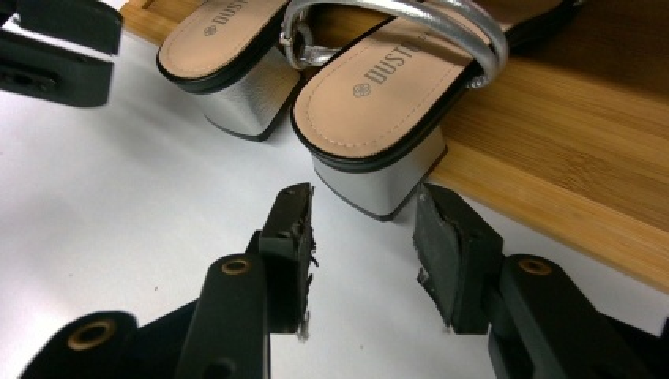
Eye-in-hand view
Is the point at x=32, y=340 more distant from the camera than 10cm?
Yes

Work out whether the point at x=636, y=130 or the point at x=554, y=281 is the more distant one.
point at x=636, y=130

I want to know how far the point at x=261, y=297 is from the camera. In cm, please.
6.2

